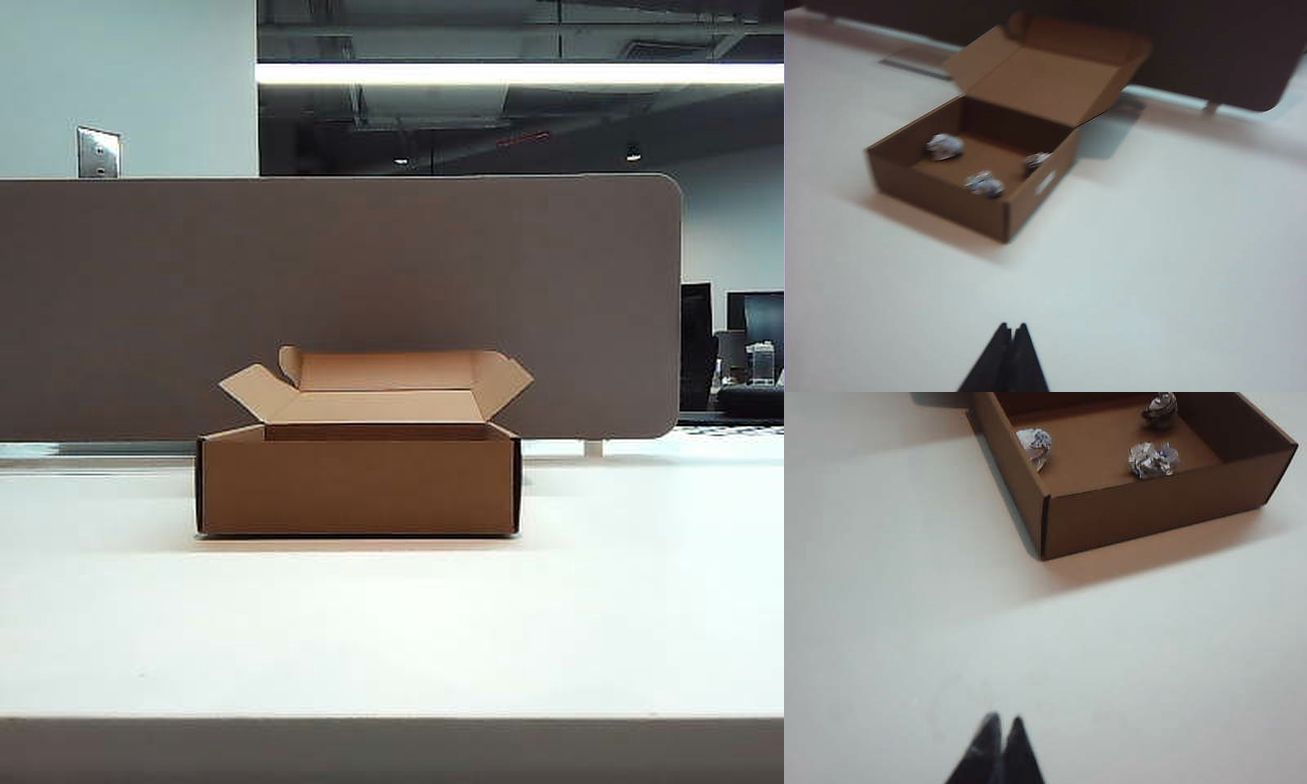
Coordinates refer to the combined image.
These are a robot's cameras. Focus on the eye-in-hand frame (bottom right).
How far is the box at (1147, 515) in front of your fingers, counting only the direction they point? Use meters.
About 0.257 m along the axis.

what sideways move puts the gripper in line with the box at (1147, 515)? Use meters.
Roughly 0.078 m to the right for the box at (1147, 515).

